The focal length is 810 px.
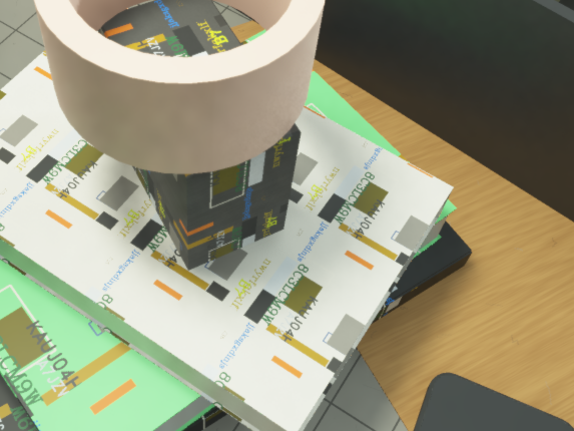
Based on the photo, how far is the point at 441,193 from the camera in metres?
0.37

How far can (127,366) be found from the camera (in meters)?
0.34

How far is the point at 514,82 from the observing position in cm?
41.7

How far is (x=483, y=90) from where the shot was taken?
0.43 m

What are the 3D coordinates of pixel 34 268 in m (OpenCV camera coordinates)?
(-0.110, 0.023, 0.347)

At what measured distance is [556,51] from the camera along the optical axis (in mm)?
388

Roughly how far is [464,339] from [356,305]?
10.2 cm

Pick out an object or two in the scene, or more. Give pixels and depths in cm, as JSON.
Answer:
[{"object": "book", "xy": [135, 279], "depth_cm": 33.5}]

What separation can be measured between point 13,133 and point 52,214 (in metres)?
0.05

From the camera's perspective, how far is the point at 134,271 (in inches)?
13.24

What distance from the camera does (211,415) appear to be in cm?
36.8

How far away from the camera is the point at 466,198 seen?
0.46 metres

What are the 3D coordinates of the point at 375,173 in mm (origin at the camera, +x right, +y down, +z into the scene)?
(41, -19, 374)
